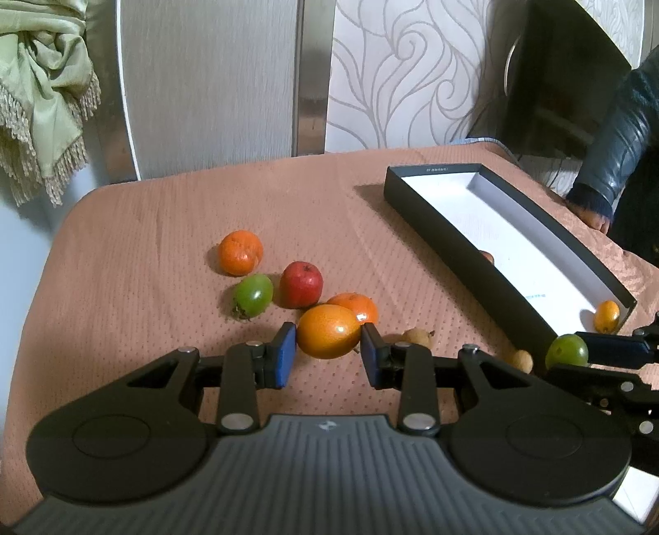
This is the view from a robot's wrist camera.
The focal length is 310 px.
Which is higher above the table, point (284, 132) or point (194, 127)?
Point (194, 127) is higher.
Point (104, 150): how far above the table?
Its height is 0.045 m.
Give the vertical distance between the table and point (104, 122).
Its height is 0.093 m.
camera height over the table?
The camera is at 0.186 m.
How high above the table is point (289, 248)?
It's 0.000 m up.
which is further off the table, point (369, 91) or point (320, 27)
Point (320, 27) is higher.
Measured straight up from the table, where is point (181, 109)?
Its height is 0.082 m.
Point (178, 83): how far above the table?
Its height is 0.126 m.
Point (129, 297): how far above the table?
It's 0.000 m up.
